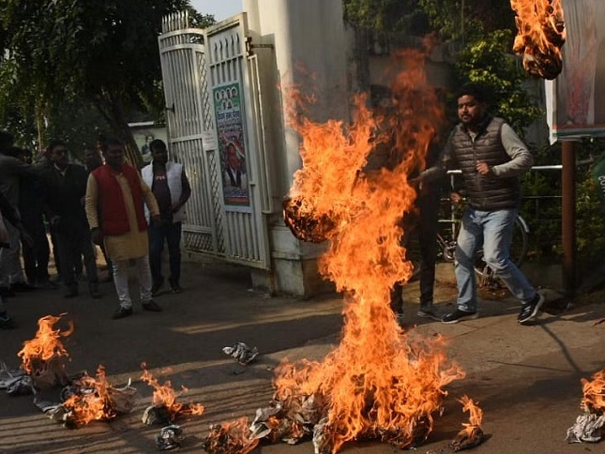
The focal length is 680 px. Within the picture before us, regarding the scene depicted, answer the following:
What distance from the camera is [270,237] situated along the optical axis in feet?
26.5

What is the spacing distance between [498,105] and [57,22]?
666 cm

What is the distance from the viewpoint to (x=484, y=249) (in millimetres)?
6085

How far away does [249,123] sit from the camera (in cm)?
799

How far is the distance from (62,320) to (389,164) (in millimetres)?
4202

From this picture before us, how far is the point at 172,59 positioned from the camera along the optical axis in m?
9.51

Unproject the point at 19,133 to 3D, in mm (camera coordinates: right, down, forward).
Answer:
(-8018, -2642, 19312)

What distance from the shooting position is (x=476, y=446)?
152 inches

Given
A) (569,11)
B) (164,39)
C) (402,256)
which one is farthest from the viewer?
(164,39)

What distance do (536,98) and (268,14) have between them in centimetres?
593

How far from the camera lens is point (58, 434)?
455 centimetres

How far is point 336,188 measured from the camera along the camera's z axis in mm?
4803

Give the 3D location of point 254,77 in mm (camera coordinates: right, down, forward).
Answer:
(-539, -1688, 7676)

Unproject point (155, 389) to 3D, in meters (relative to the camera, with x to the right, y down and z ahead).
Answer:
(-1.12, 1.24, 5.20)

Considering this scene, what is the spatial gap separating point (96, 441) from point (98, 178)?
3.66 metres

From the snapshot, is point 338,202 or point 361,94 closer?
point 338,202

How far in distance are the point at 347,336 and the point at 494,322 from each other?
247cm

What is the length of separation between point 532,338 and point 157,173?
496 cm

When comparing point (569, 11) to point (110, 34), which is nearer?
point (569, 11)

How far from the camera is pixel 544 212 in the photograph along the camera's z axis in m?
7.72

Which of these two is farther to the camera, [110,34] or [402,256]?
[110,34]

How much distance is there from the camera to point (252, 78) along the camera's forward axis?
770 centimetres

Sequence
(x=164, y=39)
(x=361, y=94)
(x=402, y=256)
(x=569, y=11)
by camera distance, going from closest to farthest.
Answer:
(x=402, y=256)
(x=569, y=11)
(x=361, y=94)
(x=164, y=39)
